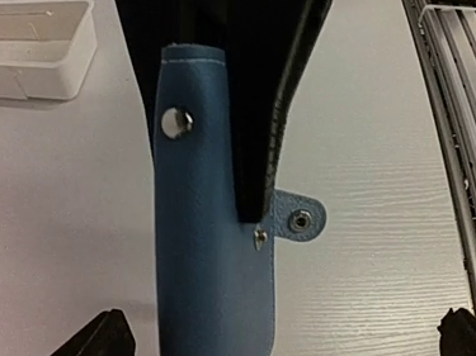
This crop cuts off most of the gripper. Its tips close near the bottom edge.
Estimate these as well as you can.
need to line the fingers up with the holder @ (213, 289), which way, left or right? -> Left.
